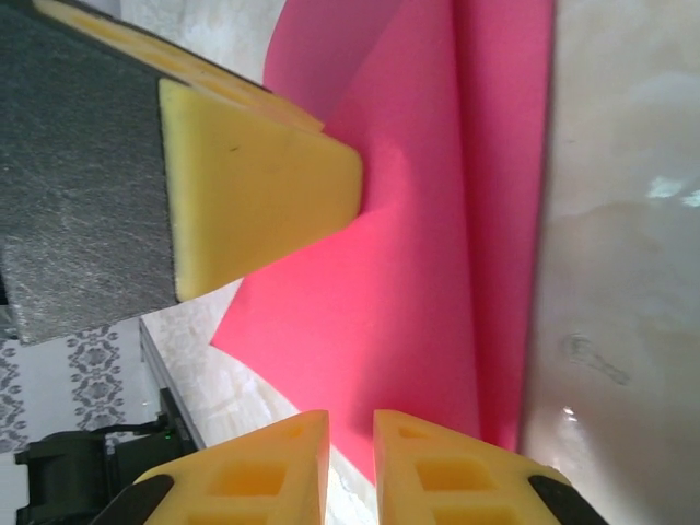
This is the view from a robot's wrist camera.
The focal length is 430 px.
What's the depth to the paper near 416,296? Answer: About 4.3 inches
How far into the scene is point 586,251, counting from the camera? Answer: About 3.3 inches
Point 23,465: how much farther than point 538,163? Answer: About 10.2 inches
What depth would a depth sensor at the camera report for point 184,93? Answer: About 2.1 inches
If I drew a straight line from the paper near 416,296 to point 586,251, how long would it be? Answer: About 1.6 inches
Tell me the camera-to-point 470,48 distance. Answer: About 4.0 inches
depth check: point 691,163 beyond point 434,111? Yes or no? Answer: No
